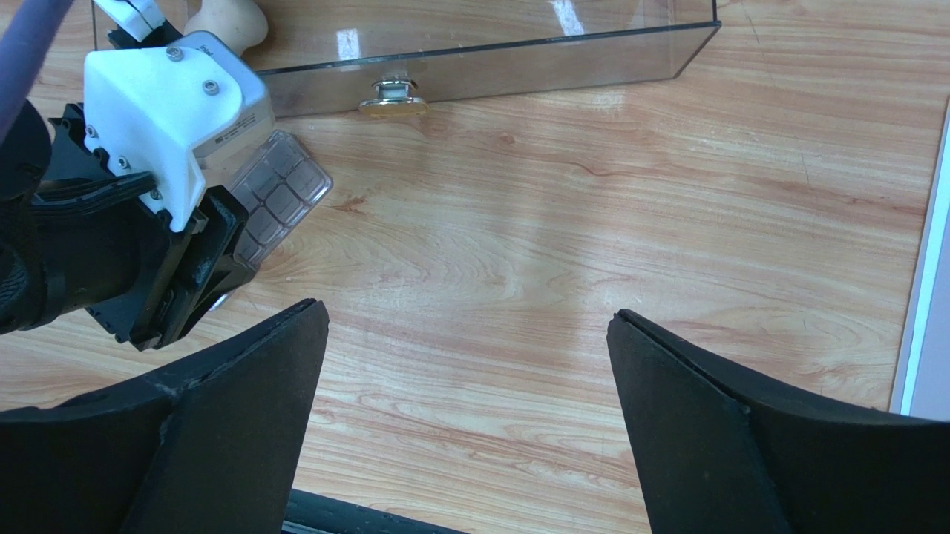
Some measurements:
Question: Is 10 centimeters more than the distance from the fingertips to the gold knob near (393, 96)? Yes or no?
Answer: no

